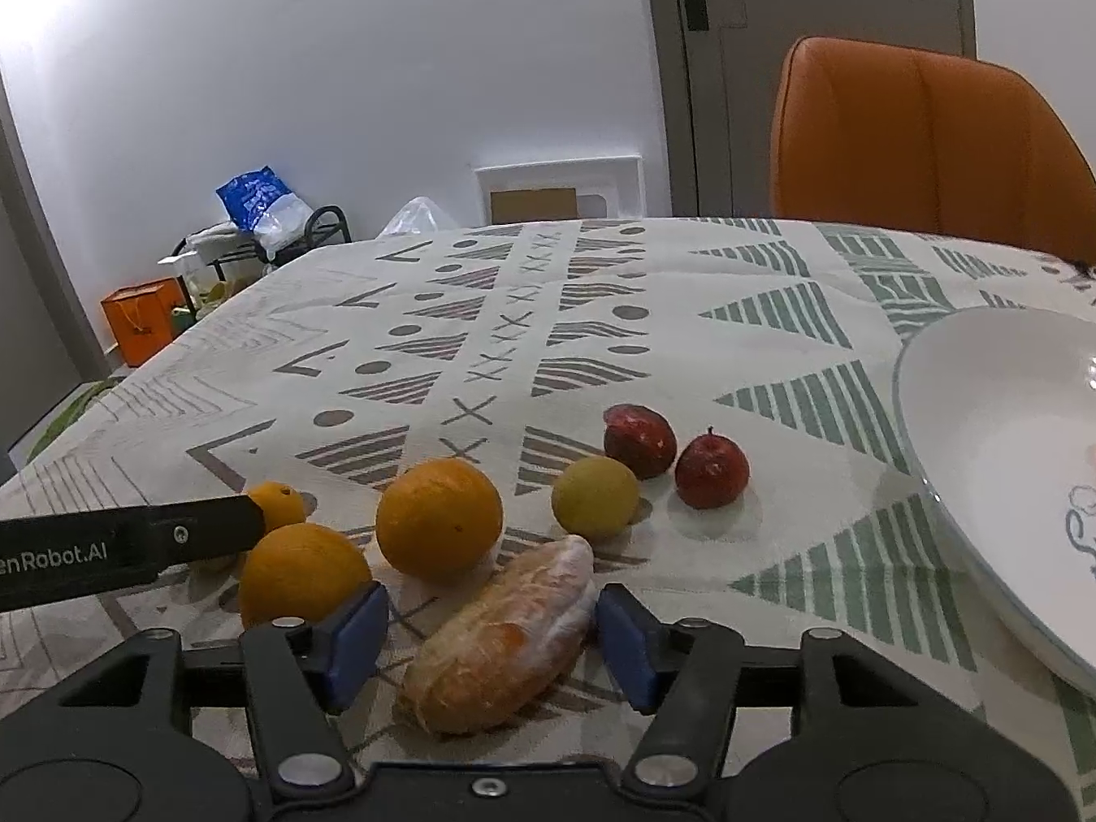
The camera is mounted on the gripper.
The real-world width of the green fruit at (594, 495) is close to 28 millimetres.
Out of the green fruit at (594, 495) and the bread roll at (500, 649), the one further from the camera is the green fruit.
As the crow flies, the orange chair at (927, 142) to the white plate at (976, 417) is 574 millimetres.
